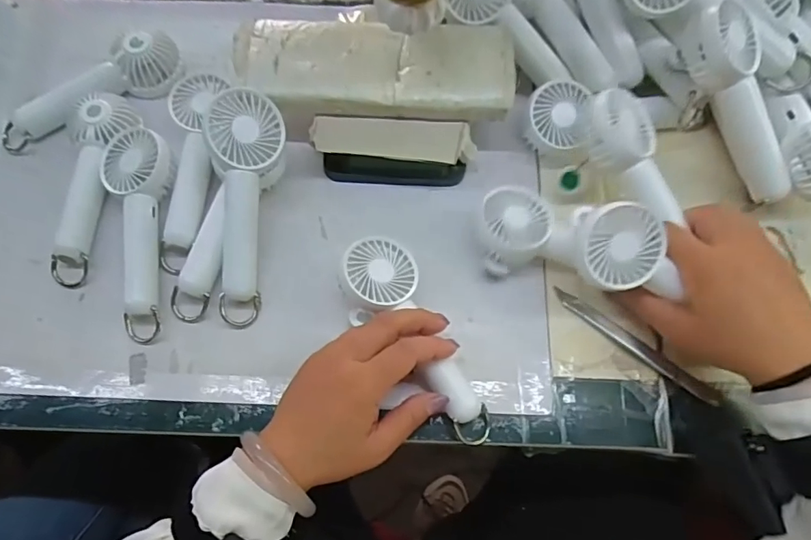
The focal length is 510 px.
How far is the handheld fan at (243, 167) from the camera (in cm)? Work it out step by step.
Endpoints: (243, 88), (243, 327)
Actual span: about 17.9 cm
Span in pixels = 327 - 88 = 239 px
Depth = focal length * actual span / span in pixels = 510 * 17.9 / 239 = 38.2 cm
